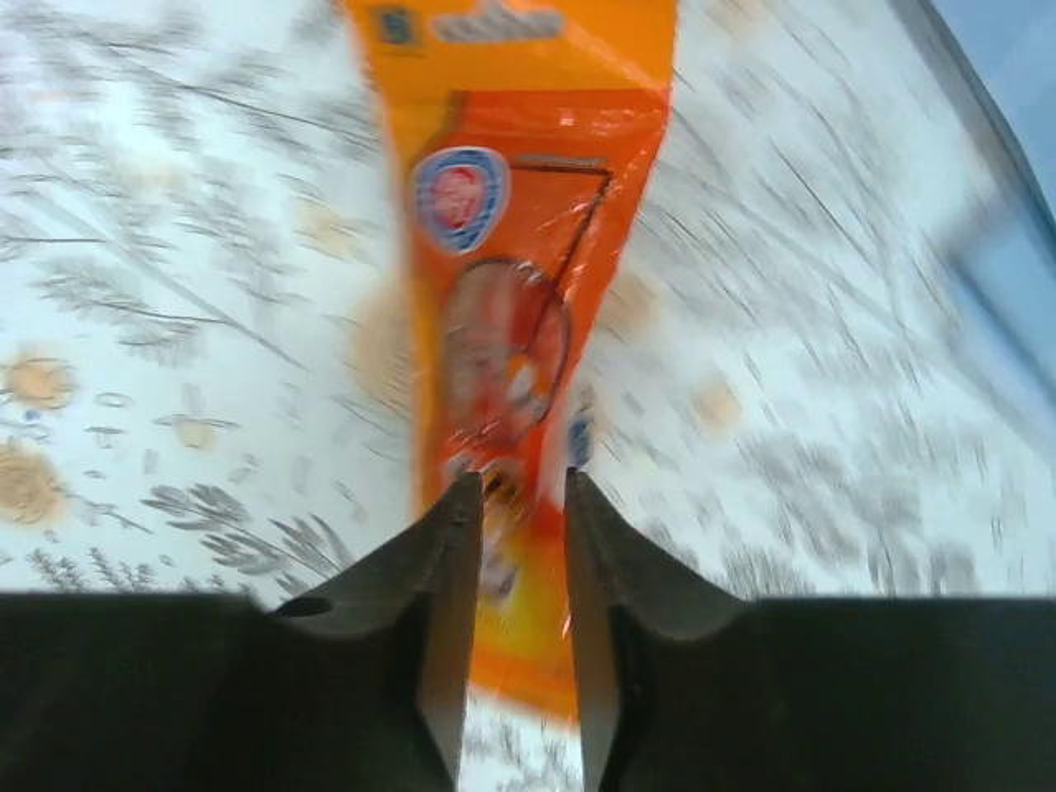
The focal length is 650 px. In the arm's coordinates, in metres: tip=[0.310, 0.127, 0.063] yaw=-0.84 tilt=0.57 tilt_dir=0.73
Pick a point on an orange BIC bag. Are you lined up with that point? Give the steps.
Orange BIC bag: pixel (525, 108)
Where the gripper would land: (523, 460)
Offset right in the picture ≈ 0.001 m
Offset up in the picture ≈ 0.082 m
Picture right, in the arm's axes = (cos(yaw), sin(yaw)) = (cos(-0.84), sin(-0.84)) = (0.667, -0.745)
Picture up, in the arm's axes = (-sin(yaw), cos(yaw)) = (0.745, 0.667)
Move = offset right · picture right + offset up · picture up = 0.001 · (0.667, -0.745) + 0.082 · (0.745, 0.667) = (0.062, 0.054) m
New position = tip + move = (0.310, 0.127) + (0.062, 0.054) = (0.372, 0.181) m
Length of the move = √(0.062² + 0.054²) = 0.082 m
Lined up (within 0.02 m)? 0.082 ≥ 0.02, so no
